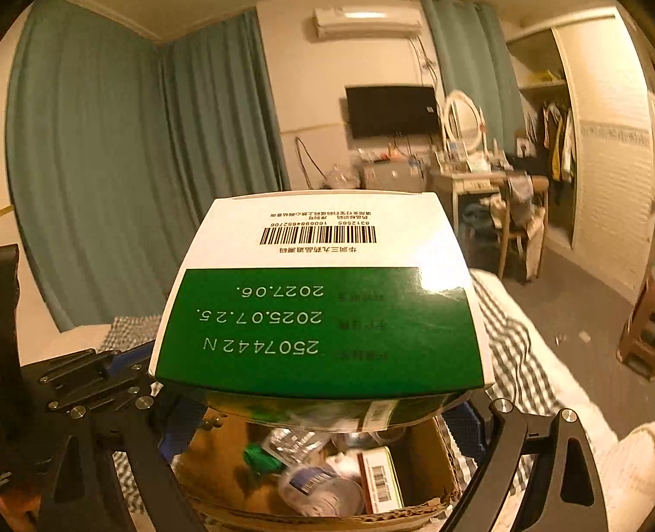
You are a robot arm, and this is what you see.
Question: Find the depth of the spot at <263, 142>.
Answer: Its depth is about 188.7 cm.

Question: Is the spot at <492, 341> farther from the camera than the spot at <265, 449>, or is it the other way around?
Answer: Farther: the spot at <492, 341>

Question: I need to know: is the spot at <202, 336> nearer the camera than the spot at <305, 502> is?
Answer: Yes

Question: Along the viewing direction, how far away is the spot at <512, 82>?
Answer: Close to 153.8 cm.

Question: Along the viewing direction, how far away is the spot at <264, 130>?
Answer: Roughly 184.6 cm from the viewpoint.

